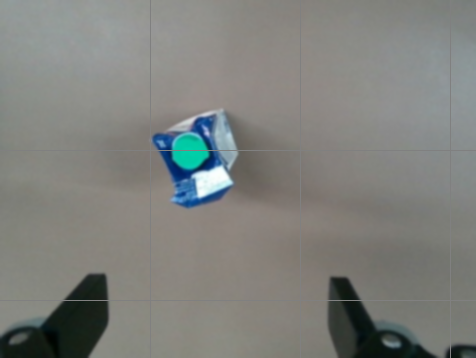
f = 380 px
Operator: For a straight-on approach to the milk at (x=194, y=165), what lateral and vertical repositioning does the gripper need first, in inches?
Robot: left: 1.4 inches and up: 0.9 inches
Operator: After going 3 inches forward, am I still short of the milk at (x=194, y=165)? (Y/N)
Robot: Y
